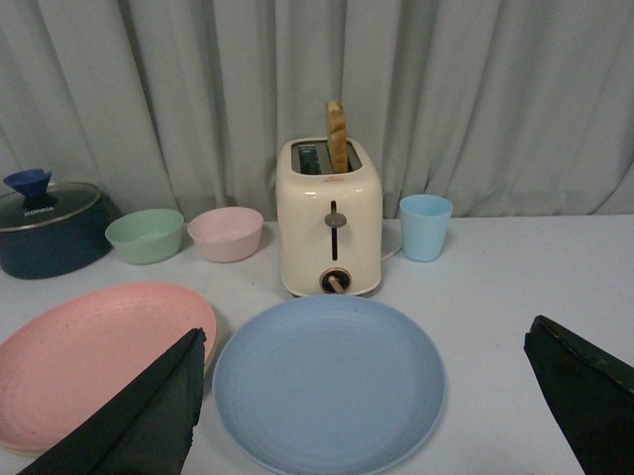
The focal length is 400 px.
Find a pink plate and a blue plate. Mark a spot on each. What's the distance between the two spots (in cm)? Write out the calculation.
Pink plate: at (73, 356), depth ≈ 44.1 cm
Blue plate: at (329, 385), depth ≈ 40.0 cm
Difference in the image plane ≈ 28.8 cm
Depth difference = 44.1 - 40.0 = 4.1 cm
Total distance = √(difference in the image plane² + depth difference²) = √(28.8² + 4.1²) = 29.1 cm
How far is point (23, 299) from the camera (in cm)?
54.8
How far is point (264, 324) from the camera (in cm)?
45.6
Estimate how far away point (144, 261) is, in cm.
61.0
